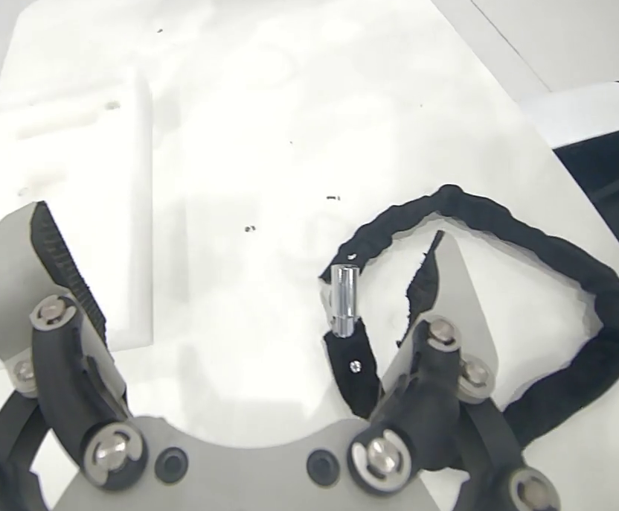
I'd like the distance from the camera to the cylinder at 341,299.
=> approx. 255 millimeters
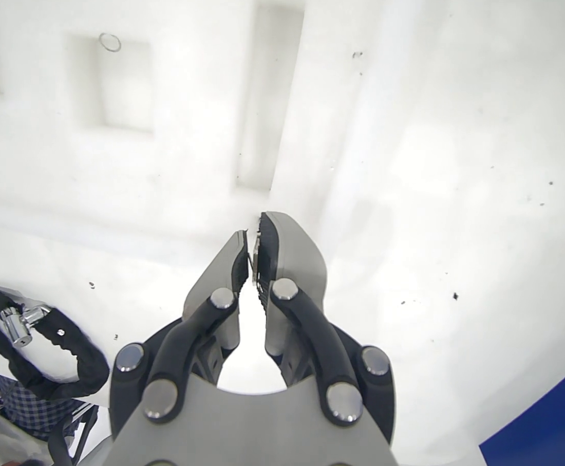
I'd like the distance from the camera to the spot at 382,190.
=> approx. 173 millimeters
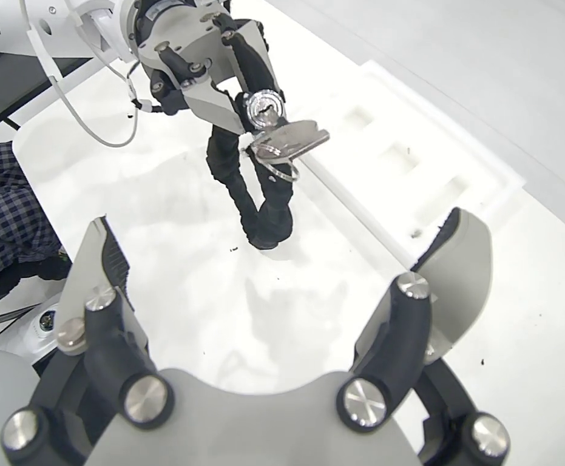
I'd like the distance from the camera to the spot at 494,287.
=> approx. 410 millimeters
